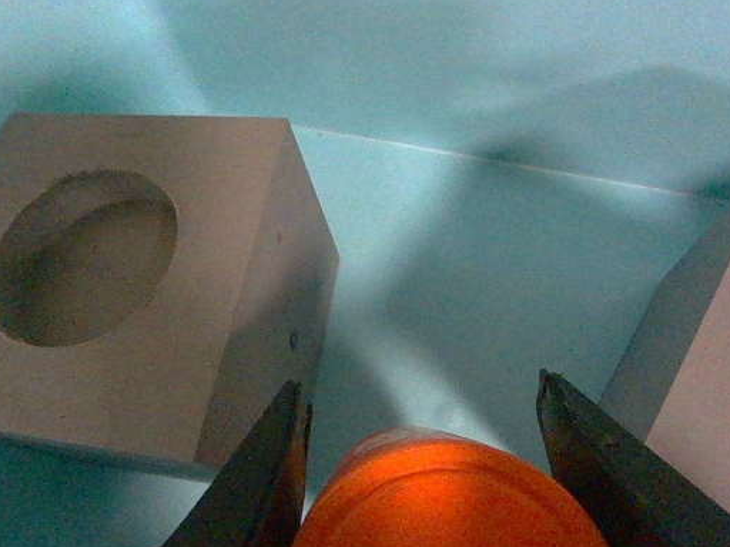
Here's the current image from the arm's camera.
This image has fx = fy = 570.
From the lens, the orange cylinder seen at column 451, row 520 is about 7.0 cm away.
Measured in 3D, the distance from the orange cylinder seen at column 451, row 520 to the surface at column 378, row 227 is 17.3 cm.
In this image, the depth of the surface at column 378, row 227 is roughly 23.6 cm.
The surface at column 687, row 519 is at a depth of 6.7 cm.
